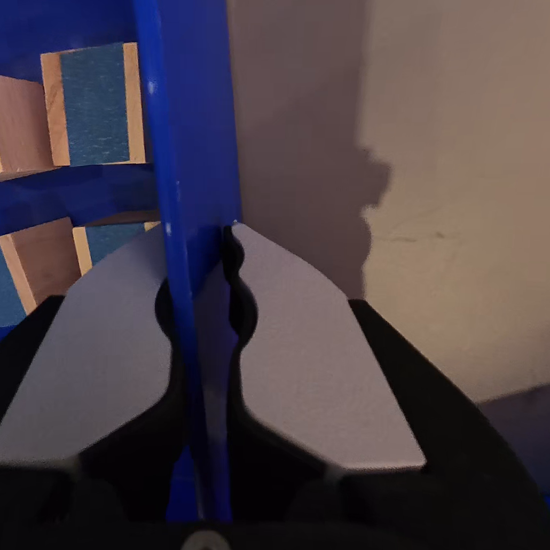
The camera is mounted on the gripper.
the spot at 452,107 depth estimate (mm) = 162
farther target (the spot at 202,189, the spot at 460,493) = spot at 202,189
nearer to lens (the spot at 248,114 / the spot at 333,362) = spot at 333,362
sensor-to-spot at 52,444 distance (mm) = 60
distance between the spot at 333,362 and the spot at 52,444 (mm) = 49
